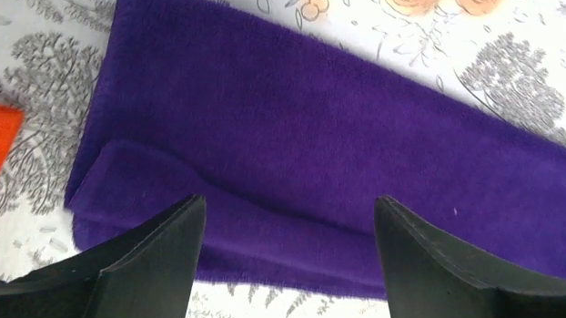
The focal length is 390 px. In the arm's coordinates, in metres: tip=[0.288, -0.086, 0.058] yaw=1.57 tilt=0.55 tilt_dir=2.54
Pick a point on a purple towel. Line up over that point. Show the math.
Purple towel: pixel (244, 117)
Going straight down, the gripper lands at: (259, 156)
Error right in the image: about -0.007 m
Error up in the image: about 0.021 m
Image right, in the arm's axes = (cos(yaw), sin(yaw)) = (cos(1.57), sin(1.57)) = (0.001, 1.000)
Image up, in the arm's axes = (-sin(yaw), cos(yaw)) = (-1.000, 0.001)
Move = error right * image right + error up * image up = -0.007 * (0.001, 1.000) + 0.021 * (-1.000, 0.001) = (-0.021, -0.007) m
Goal = tip + move = (0.288, -0.086) + (-0.021, -0.007) = (0.267, -0.093) m
Length of the move = sqrt((-0.021)^2 + (-0.007)^2) = 0.022 m
Lined up before the move (within 0.02 m)? 0.022 >= 0.02, so no
